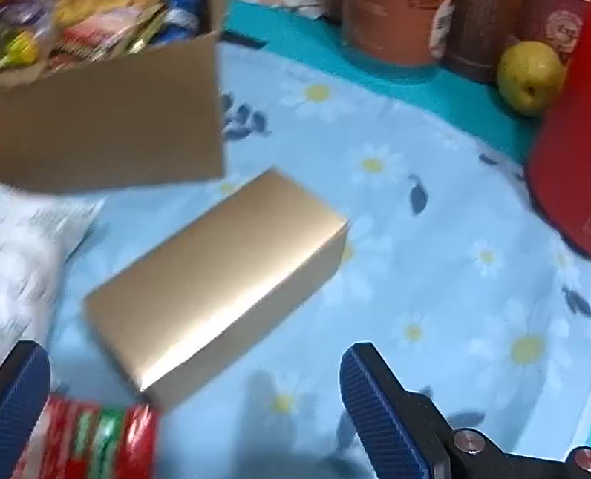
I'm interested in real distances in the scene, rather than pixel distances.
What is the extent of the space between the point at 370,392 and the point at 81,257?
0.164 meters

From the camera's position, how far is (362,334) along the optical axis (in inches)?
7.65

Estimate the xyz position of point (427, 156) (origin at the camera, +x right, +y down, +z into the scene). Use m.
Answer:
(0.080, -0.048, 0.263)

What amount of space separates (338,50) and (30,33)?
0.249 m

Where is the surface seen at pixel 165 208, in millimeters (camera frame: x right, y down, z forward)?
(-67, -16, 228)

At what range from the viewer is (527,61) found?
0.913ft

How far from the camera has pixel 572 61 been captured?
0.682 ft

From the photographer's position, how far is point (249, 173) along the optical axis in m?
0.248

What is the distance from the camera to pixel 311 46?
13.70 inches

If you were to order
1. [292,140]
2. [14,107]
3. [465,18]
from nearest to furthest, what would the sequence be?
[14,107] < [292,140] < [465,18]

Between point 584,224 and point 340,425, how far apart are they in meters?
0.174

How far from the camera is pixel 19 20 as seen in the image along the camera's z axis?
281 mm

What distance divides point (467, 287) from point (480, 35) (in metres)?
0.212

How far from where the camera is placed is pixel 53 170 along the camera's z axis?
20.8 centimetres

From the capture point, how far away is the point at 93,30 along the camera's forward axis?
277 millimetres

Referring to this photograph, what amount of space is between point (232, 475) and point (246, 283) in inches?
2.86

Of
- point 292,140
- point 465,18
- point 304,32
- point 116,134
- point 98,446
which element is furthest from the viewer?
point 304,32

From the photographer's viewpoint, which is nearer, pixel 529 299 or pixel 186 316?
pixel 186 316

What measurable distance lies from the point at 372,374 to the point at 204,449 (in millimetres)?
89

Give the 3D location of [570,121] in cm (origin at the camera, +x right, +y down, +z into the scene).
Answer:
(15.9, -6.2, 21.9)

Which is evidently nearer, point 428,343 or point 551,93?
point 428,343

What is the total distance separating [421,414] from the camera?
8.9cm

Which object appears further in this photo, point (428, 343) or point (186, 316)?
point (428, 343)
